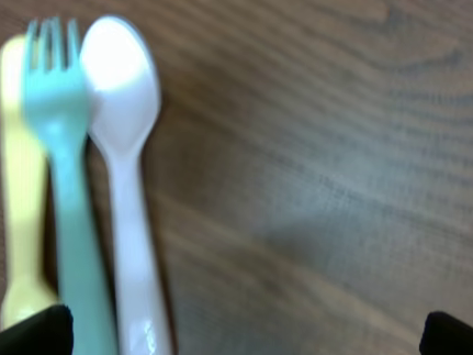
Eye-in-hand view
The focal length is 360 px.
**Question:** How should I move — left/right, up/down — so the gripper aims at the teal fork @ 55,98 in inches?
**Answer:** 3.0 in to the left, 1.8 in up

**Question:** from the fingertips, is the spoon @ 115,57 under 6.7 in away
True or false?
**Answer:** True

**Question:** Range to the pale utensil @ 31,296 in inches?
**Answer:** Roughly 6.1 in

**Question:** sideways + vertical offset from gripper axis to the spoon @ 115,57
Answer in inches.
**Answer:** 2.2 in to the left, 2.4 in up

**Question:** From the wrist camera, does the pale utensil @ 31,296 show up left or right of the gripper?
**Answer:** Left

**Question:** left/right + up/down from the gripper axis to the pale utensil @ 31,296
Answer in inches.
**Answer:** 3.7 in to the left, 1.3 in down

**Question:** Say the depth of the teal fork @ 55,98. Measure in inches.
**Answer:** Roughly 5.5 in

